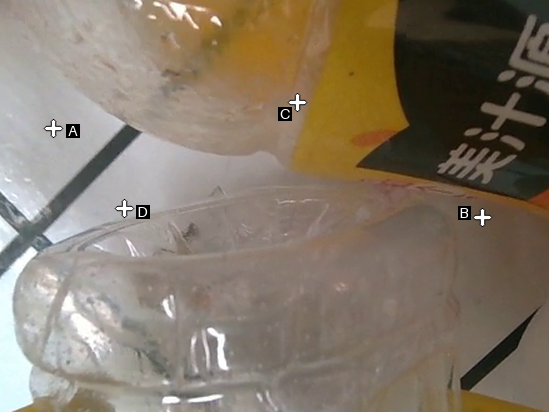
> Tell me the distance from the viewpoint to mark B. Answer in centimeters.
About 11.5 cm
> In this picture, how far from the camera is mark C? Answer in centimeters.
About 6.2 cm
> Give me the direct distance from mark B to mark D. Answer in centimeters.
About 8.3 cm
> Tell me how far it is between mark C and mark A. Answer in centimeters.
About 7.3 cm
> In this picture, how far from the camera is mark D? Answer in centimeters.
About 11.3 cm
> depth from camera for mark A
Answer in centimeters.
About 11.2 cm
